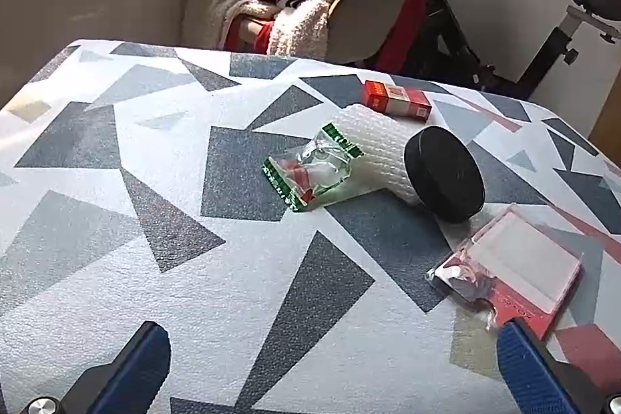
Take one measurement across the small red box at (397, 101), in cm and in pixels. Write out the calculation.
Actual size ≈ 9.6 cm
Endpoints: (362, 94), (431, 108)
Size in the image = √((431 - 362)² + (108 - 94)²) = 70 px
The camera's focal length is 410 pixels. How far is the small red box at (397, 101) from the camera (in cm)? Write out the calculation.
Depth = focal length × actual size / size in the image = 410 × 9.6 / 70 = 56.2 cm
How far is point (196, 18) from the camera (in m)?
1.102
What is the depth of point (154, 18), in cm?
111.2
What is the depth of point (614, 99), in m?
0.726
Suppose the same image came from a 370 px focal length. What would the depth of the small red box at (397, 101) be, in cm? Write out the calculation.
Depth = focal length × actual size / size in the image = 370 × 9.6 / 70 = 50.7 cm
